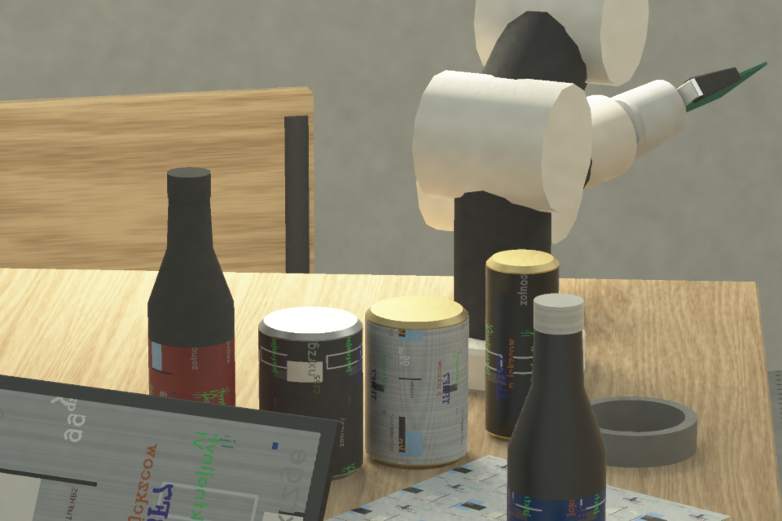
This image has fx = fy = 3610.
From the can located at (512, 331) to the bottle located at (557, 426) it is 0.5 meters.
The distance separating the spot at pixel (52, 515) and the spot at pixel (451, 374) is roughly 0.5 meters.
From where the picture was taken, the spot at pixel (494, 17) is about 2.8 meters away.
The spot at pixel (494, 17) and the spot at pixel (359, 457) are 0.4 meters apart.
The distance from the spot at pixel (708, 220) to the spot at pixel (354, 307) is 2.9 meters.
